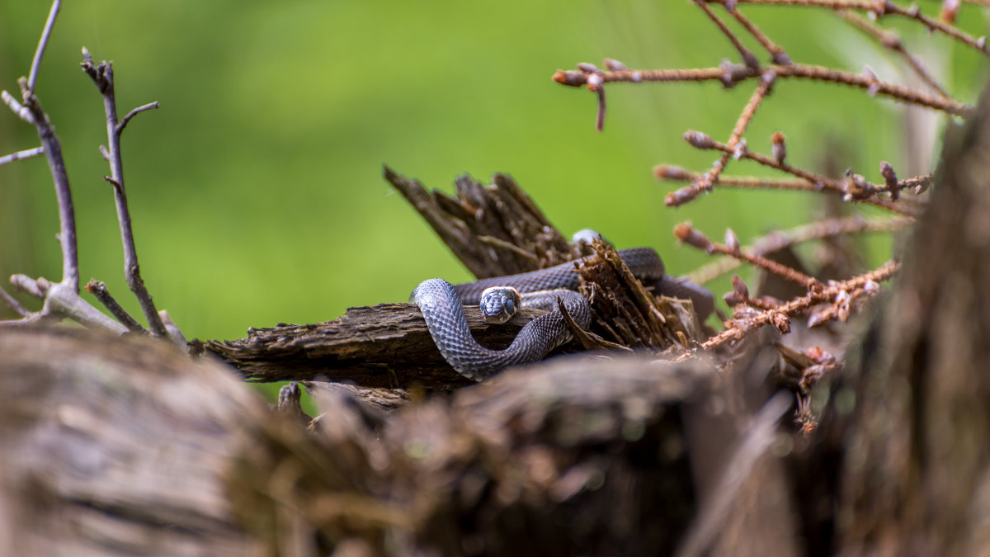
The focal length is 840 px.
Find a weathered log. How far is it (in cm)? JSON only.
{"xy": [360, 348], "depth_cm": 43.2}
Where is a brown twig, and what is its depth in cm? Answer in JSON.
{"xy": [782, 73], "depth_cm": 41.2}
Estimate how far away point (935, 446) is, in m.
0.25
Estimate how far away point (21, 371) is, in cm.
28.9
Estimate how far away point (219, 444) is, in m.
0.27
